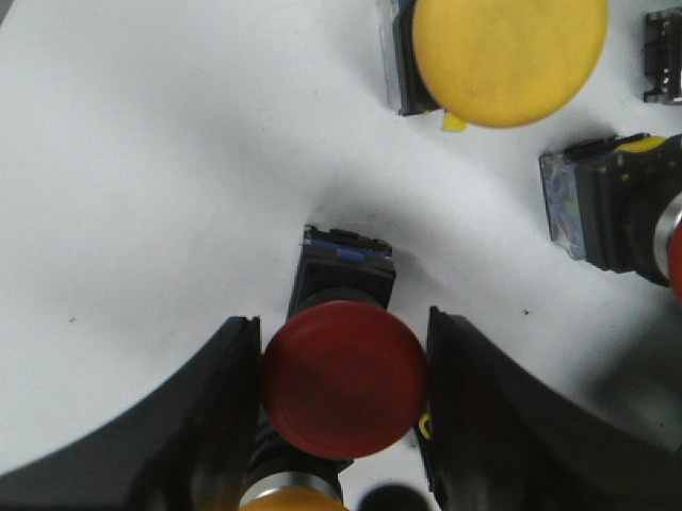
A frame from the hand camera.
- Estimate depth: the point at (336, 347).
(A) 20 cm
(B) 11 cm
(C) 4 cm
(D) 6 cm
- (B)
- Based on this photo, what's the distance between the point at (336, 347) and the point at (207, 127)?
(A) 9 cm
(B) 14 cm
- (A)
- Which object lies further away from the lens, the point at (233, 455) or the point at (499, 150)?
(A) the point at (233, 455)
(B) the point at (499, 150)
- (B)
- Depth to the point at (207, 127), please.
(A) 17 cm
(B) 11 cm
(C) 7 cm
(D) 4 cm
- (A)
